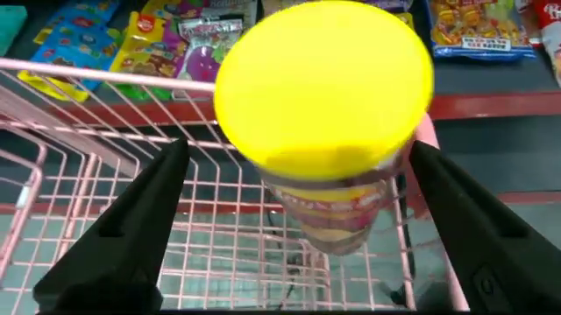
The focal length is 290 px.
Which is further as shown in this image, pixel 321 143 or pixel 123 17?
pixel 123 17

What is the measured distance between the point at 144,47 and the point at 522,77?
2.058ft

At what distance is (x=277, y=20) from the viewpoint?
0.103 metres

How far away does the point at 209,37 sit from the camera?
46.9cm

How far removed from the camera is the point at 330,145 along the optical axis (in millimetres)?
85

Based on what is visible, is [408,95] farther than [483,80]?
No

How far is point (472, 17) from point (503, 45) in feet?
0.227

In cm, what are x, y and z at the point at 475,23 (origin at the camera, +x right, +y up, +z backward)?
(32.0, 23.7, -46.8)

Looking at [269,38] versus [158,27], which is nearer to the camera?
[269,38]

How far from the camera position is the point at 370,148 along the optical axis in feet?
0.272

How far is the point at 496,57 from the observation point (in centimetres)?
44.8

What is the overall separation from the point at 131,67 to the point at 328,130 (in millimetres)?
476

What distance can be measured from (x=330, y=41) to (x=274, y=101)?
29 mm

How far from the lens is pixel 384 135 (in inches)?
3.25

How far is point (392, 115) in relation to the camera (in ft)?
0.275

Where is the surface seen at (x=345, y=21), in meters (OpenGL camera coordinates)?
(0.022, 0.050, -0.098)

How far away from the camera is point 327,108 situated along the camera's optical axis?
89mm

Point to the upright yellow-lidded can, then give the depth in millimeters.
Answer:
(324, 87), 91 millimeters
